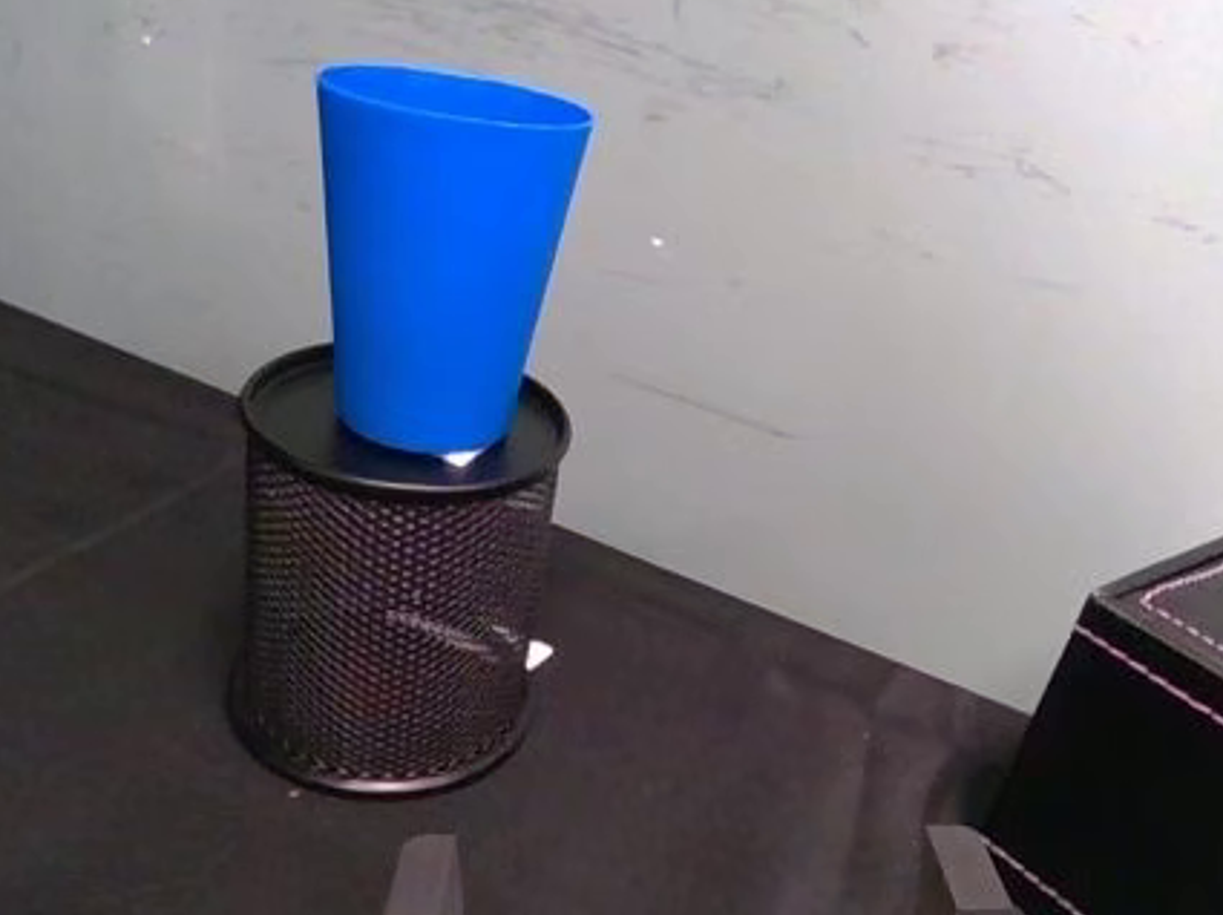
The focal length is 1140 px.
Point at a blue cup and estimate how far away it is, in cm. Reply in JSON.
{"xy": [447, 168], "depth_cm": 23.4}
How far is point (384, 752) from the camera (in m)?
0.298
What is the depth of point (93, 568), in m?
0.369
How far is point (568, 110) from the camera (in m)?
0.272
